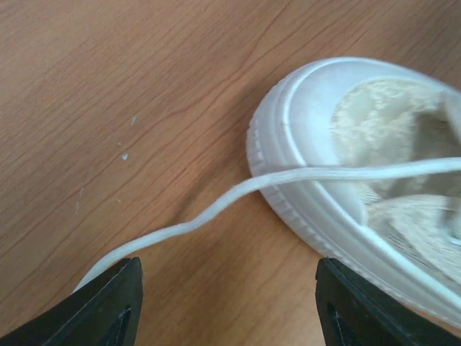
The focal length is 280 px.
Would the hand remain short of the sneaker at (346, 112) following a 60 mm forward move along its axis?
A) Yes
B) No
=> B
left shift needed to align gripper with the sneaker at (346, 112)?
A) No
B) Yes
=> A
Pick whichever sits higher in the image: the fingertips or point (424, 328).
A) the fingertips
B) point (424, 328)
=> A
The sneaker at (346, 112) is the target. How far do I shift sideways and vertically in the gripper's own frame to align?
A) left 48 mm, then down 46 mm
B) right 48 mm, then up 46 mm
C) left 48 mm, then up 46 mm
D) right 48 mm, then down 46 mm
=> B
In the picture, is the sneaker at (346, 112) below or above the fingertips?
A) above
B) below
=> A
